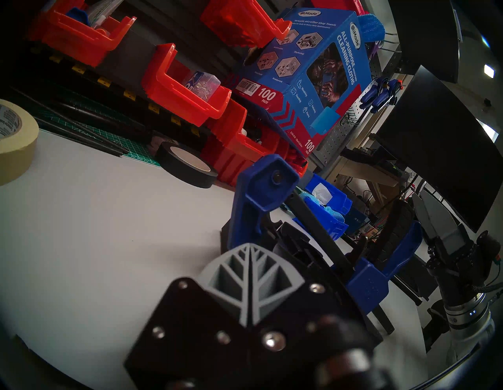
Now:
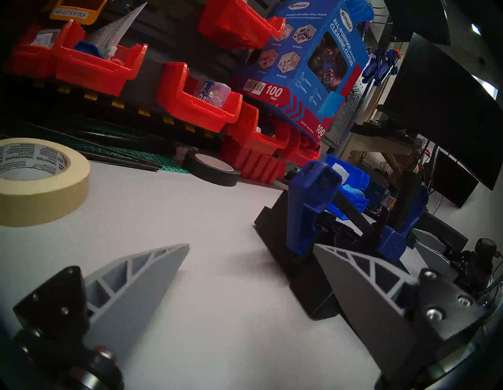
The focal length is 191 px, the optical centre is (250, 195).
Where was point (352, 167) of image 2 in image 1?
[336, 190]
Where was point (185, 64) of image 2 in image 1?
[172, 45]
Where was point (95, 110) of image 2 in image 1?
[80, 84]
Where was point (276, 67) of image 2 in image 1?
[273, 70]
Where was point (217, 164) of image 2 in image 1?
[192, 162]
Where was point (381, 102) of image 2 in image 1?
[374, 131]
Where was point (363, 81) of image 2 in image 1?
[360, 106]
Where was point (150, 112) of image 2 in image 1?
[135, 95]
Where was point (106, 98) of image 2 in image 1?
[93, 73]
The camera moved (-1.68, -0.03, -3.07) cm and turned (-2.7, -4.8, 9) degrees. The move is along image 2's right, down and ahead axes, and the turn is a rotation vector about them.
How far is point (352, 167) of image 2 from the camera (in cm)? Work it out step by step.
Same point in image 1: (336, 190)
Lens distortion: small
Without the rotation = (336, 190) rotated by (2.7, 4.8, -9) degrees = (354, 165)
Parallax in x = 354 - 352 = 2 px, too small to triangulate
Estimated depth ≈ 71.7 cm
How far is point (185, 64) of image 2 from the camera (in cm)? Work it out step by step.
Same point in image 1: (172, 45)
Lens distortion: too large to triangulate
Estimated depth ≈ 22.8 cm
